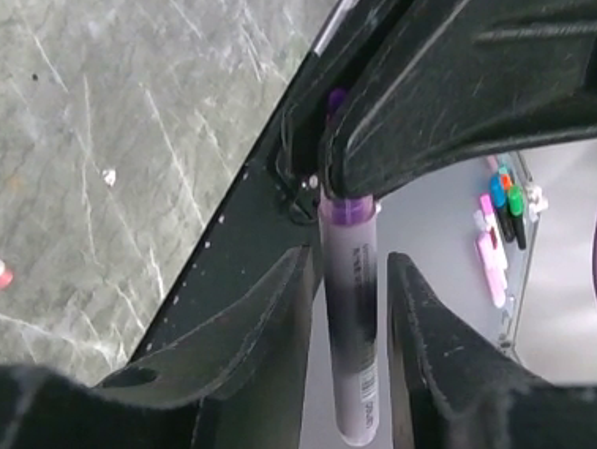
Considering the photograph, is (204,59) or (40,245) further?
(204,59)

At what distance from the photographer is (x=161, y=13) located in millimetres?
381

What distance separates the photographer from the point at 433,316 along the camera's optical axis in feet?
0.323

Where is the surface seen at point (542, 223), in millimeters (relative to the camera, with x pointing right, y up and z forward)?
(454, 1, 1108)

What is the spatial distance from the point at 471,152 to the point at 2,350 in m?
0.264

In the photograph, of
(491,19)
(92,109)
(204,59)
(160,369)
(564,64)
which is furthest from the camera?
(204,59)

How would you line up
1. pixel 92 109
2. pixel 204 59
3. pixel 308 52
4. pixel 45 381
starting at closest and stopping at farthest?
pixel 45 381, pixel 92 109, pixel 204 59, pixel 308 52

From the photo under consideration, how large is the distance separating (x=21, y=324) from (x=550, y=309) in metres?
1.245

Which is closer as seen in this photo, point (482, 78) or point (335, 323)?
point (482, 78)

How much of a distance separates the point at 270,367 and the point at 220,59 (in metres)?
0.365

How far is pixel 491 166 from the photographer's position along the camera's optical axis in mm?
813

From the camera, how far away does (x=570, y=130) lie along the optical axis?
12.2 centimetres

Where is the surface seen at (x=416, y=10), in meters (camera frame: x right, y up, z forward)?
(0.019, 0.035, 0.097)

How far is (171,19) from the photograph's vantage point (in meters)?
0.386

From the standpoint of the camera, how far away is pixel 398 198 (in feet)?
1.986

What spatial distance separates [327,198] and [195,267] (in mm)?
296

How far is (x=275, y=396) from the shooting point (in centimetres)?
8.0

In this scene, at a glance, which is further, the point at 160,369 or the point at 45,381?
the point at 160,369

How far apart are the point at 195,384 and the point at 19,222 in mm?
268

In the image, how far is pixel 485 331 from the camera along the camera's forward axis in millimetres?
782

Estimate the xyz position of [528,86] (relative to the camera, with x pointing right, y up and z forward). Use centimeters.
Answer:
(4.6, 2.8, 11.9)

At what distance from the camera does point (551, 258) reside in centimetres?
118.5

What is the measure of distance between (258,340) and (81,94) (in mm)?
282
